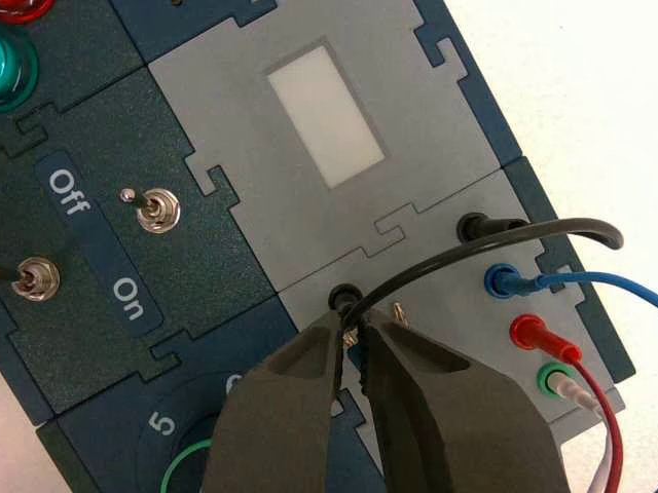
closer: the point at (17, 315) or the point at (517, 450) = point at (517, 450)
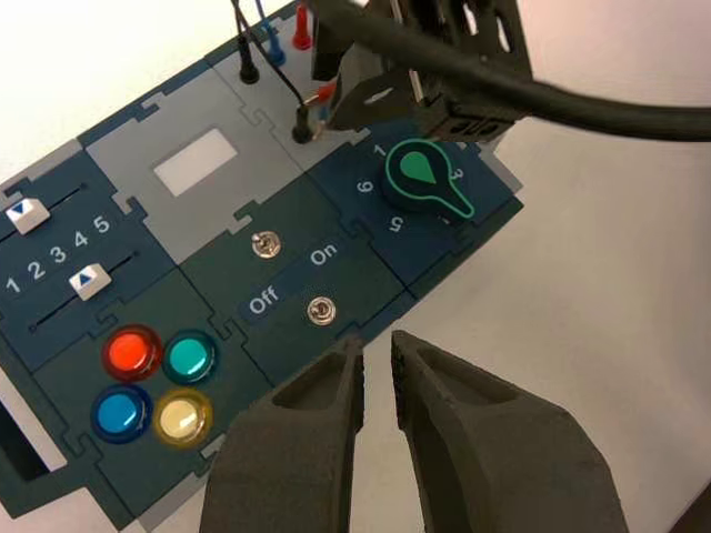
closer: the point at (241, 301) or the point at (494, 42) = point at (494, 42)
